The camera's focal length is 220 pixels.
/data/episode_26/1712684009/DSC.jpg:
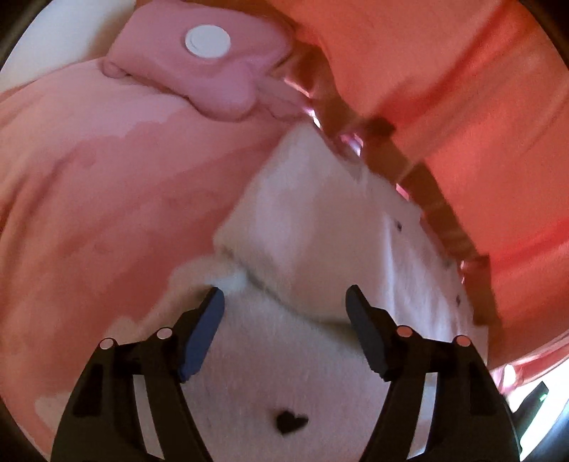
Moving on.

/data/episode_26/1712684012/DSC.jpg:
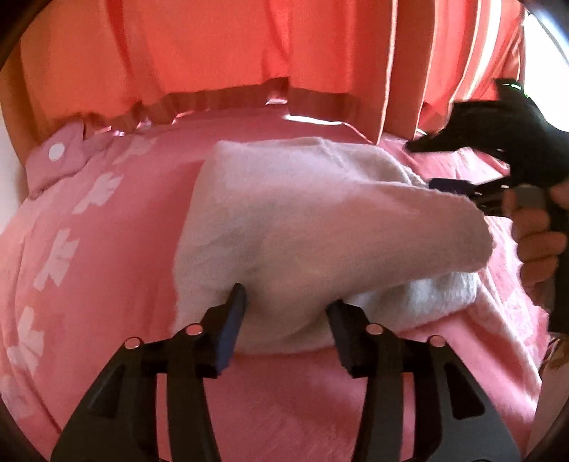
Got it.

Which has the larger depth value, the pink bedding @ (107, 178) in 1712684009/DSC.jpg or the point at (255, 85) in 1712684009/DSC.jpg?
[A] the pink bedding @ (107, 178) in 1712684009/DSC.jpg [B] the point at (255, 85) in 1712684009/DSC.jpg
B
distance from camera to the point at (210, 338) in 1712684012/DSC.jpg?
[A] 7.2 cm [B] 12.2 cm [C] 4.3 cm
A
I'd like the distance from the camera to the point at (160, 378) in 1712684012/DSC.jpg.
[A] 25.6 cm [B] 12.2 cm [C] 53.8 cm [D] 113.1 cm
B
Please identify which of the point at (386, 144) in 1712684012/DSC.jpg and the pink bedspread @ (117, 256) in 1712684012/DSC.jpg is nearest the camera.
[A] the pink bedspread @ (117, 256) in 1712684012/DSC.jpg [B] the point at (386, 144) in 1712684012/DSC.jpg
A
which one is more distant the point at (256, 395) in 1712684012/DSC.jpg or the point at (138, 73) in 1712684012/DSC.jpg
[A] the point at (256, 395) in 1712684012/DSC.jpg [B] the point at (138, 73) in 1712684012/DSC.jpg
B
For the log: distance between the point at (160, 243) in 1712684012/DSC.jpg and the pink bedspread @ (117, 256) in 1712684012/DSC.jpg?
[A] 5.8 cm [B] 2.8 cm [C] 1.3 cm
A
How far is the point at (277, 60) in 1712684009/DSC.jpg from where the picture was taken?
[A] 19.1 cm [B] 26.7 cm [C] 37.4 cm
A
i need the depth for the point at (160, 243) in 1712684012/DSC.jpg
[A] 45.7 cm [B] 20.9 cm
B
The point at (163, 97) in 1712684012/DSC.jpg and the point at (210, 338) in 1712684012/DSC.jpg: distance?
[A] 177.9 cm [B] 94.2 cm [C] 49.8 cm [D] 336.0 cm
C
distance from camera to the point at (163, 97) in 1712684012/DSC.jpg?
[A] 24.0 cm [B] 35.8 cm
B
